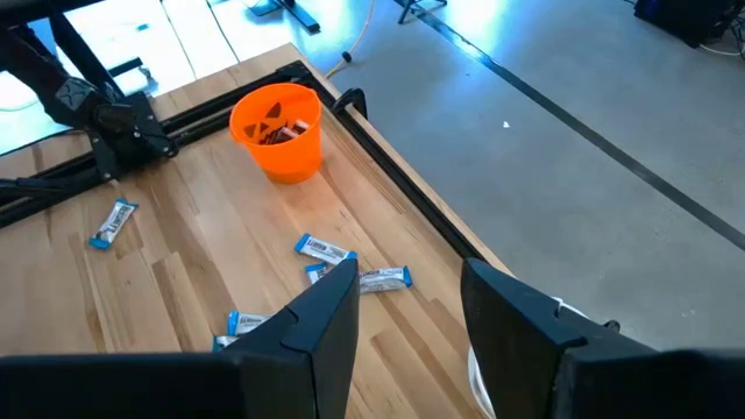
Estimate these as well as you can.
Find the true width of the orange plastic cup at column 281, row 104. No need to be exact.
~14 cm.

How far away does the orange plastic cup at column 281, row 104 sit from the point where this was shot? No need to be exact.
~67 cm.

